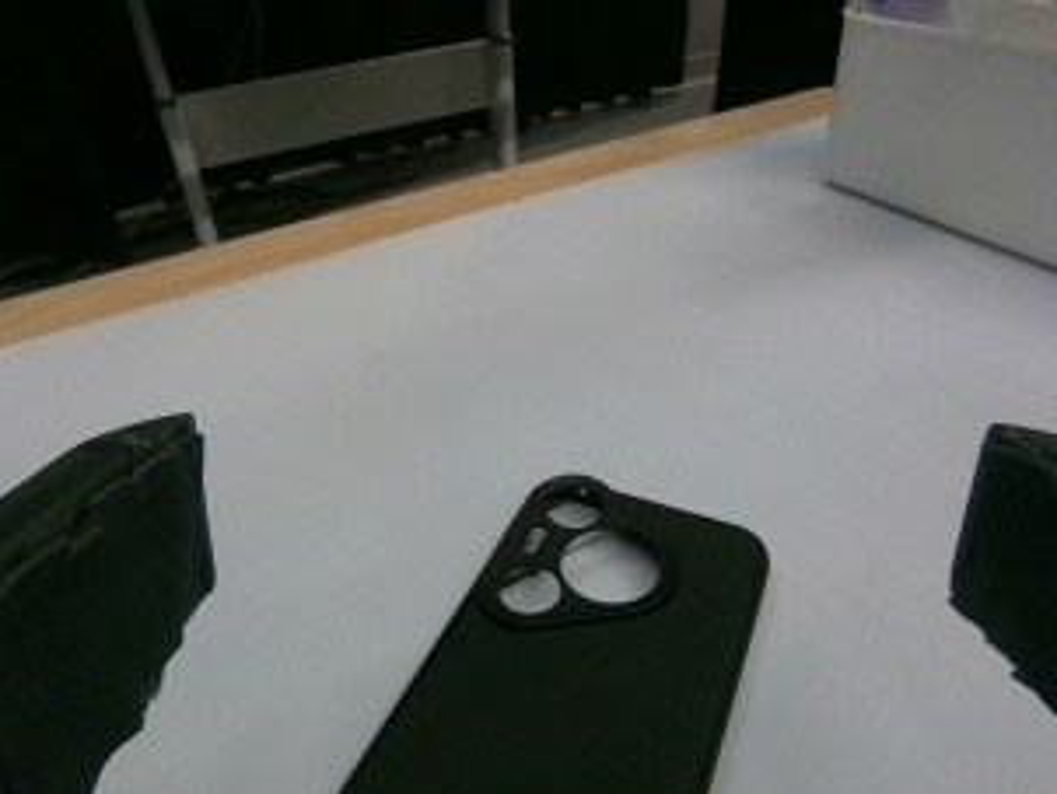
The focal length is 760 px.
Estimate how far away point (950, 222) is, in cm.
39.9
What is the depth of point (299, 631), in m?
0.221
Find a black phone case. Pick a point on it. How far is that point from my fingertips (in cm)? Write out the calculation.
Where the fingertips would meet: pixel (575, 471), depth ≈ 11.4 cm
Black phone case: pixel (551, 739), depth ≈ 18.2 cm
Forward = object depth - fingertip depth = 18.2 - 11.4 = 6.8 cm
Right of the fingertips ≈ 0.0 cm
Down from the fingertips ≈ 6.9 cm
Distance = √(forward² + right² + down²) = √(6.8² + 0.0² + 6.9²) = 9.7 cm
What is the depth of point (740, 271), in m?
0.380
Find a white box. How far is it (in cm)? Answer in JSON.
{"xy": [1044, 120], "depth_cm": 34.3}
